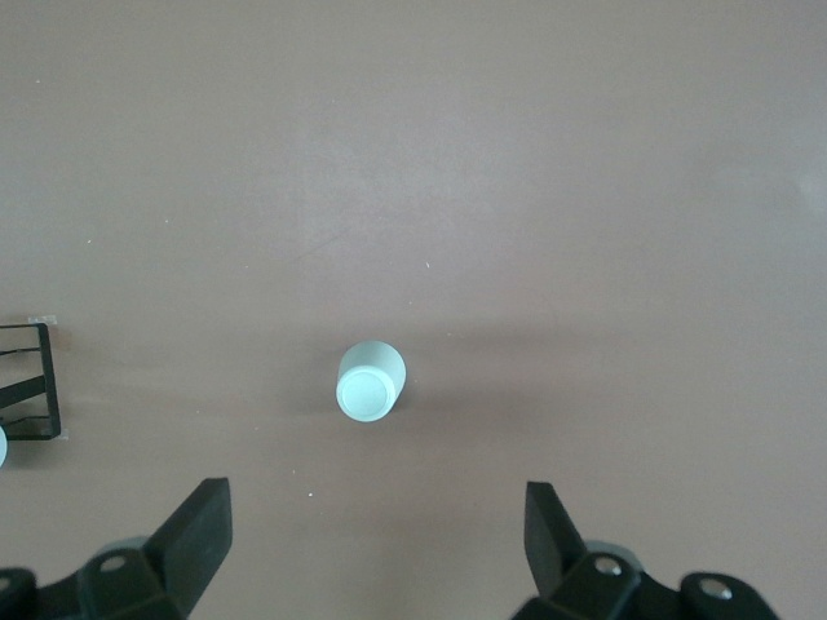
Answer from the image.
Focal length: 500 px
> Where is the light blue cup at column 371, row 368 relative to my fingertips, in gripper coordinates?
left 2.9 centimetres / down 3.0 centimetres / forward 30.9 centimetres
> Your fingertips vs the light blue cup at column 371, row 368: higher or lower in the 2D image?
lower
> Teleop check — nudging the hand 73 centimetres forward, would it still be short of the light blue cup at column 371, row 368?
no
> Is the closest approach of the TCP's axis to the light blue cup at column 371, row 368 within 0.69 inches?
no
